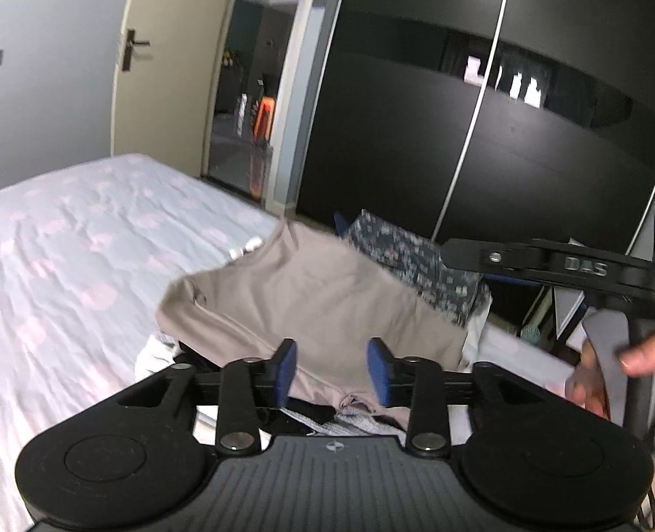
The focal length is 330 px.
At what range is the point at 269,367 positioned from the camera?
10.0 cm

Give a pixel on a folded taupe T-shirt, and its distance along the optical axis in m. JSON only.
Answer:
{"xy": [315, 300], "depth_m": 0.272}

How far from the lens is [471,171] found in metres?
1.284

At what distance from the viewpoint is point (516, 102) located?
1.056 meters

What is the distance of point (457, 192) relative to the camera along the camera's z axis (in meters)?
1.355

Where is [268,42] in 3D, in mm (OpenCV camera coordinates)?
(-722, -2718, 3248)

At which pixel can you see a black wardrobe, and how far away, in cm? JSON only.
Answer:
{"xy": [507, 130], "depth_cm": 112.6}

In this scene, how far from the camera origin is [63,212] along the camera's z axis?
0.613 meters

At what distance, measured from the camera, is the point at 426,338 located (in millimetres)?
286

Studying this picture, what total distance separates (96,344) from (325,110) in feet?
5.005

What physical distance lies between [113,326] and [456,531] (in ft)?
1.652

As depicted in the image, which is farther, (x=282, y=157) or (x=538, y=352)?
(x=282, y=157)

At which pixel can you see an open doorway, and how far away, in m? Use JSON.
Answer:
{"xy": [245, 121], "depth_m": 3.377}

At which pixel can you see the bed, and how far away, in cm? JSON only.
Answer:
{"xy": [71, 248], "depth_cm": 51.8}

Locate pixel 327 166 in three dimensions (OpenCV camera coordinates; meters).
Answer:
(-0.002, -0.529, 1.681)

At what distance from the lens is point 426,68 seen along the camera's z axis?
3.974ft

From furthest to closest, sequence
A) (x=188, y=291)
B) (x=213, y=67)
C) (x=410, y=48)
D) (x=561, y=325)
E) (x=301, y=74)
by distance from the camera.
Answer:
(x=213, y=67)
(x=301, y=74)
(x=410, y=48)
(x=561, y=325)
(x=188, y=291)

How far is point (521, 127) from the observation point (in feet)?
3.557

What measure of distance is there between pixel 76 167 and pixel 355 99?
127.0 centimetres

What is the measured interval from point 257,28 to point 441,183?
3.563 m

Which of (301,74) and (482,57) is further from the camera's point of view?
(301,74)
